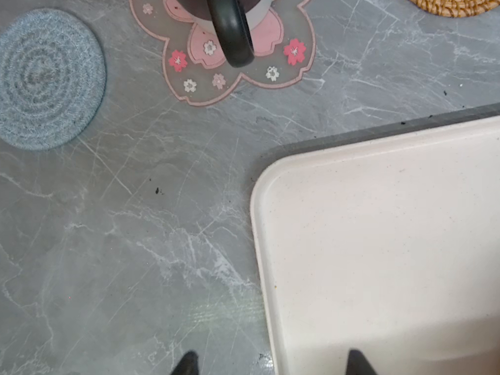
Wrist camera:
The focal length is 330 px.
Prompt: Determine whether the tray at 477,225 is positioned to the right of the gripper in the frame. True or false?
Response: True

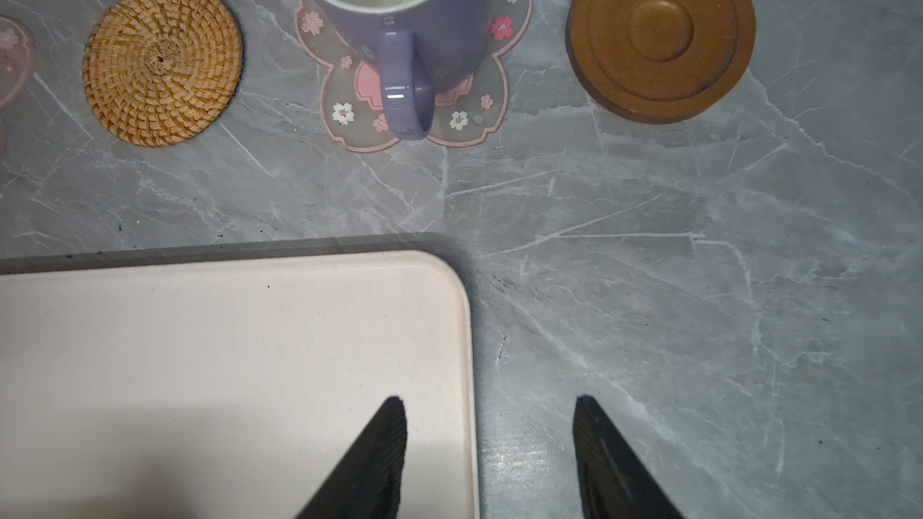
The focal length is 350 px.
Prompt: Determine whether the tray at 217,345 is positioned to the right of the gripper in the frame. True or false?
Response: False

